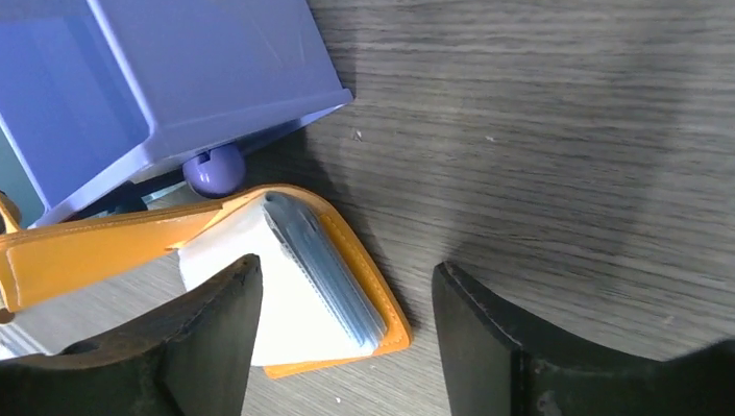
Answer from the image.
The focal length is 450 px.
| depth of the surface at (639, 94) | 10.4 centimetres |
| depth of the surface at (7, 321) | 51.5 centimetres |
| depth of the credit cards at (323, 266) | 14.4 centimetres |
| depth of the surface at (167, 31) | 9.8 centimetres |
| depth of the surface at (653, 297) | 11.7 centimetres |
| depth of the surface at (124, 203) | 14.0 centimetres |
